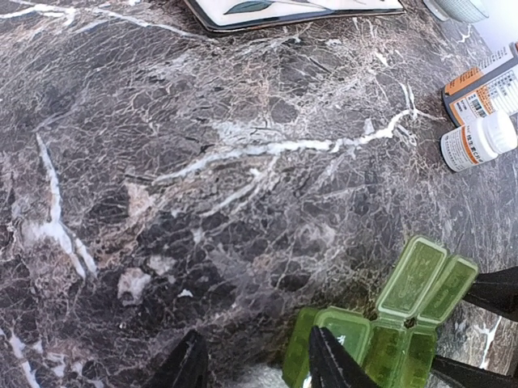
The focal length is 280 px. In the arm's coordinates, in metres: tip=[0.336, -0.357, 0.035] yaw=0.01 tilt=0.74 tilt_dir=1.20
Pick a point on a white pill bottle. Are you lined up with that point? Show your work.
White pill bottle: at (475, 143)
Spot straight below the gripper: (243, 330)
Error right in the image ≈ 0.159 m
Error up in the image ≈ 0.100 m
Image right, in the arm's axes = (cos(yaw), sin(yaw)) = (cos(0.01), sin(0.01)) = (1.000, 0.010)
Image up, in the arm's axes = (-sin(yaw), cos(yaw)) = (-0.010, 1.000)
Move = error right × image right + error up × image up = 0.159 × (1.000, 0.010) + 0.100 × (-0.010, 1.000) = (0.158, 0.102) m
Target = tip + move = (0.336, -0.357) + (0.158, 0.102) = (0.494, -0.255) m
Distance to move = √(0.158² + 0.102²) = 0.188 m
Lined up (within 0.02 m)? 0.188 ≥ 0.02, so no
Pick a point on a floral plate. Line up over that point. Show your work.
Floral plate: at (218, 15)
Spot straight below the gripper: (243, 330)
Error right in the image ≈ -0.019 m
Error up in the image ≈ 0.153 m
Image right, in the arm's axes = (cos(yaw), sin(yaw)) = (cos(0.01), sin(0.01)) = (1.000, 0.010)
Image up, in the arm's axes = (-sin(yaw), cos(yaw)) = (-0.010, 1.000)
Move = error right × image right + error up × image up = -0.019 × (1.000, 0.010) + 0.153 × (-0.010, 1.000) = (-0.021, 0.153) m
Target = tip + move = (0.336, -0.357) + (-0.021, 0.153) = (0.315, -0.204) m
Distance to move = √((-0.021)² + 0.153²) = 0.154 m
Lined up before moving (within 0.02 m)? 0.154 ≥ 0.02, so no
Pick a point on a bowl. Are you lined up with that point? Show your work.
Bowl: at (454, 11)
Spot straight below the gripper: (243, 330)
Error right in the image ≈ 0.256 m
Error up in the image ≈ 0.301 m
Image right, in the arm's axes = (cos(yaw), sin(yaw)) = (cos(0.01), sin(0.01)) = (1.000, 0.010)
Image up, in the arm's axes = (-sin(yaw), cos(yaw)) = (-0.010, 1.000)
Move = error right × image right + error up × image up = 0.256 × (1.000, 0.010) + 0.301 × (-0.010, 1.000) = (0.253, 0.304) m
Target = tip + move = (0.336, -0.357) + (0.253, 0.304) = (0.589, -0.053) m
Distance to move = √(0.253² + 0.304²) = 0.396 m
Lined up (within 0.02 m)? 0.396 ≥ 0.02, so no
